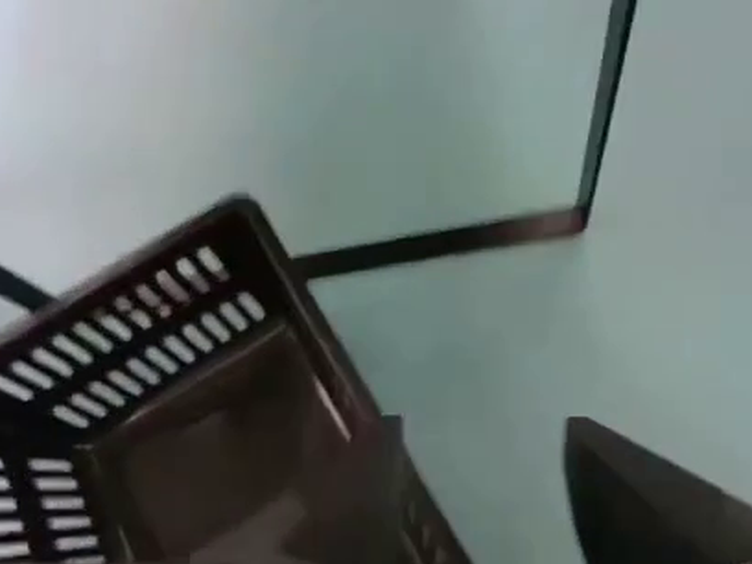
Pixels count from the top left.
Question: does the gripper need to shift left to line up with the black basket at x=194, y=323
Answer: yes

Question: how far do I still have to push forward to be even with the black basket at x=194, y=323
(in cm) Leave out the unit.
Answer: 7.5

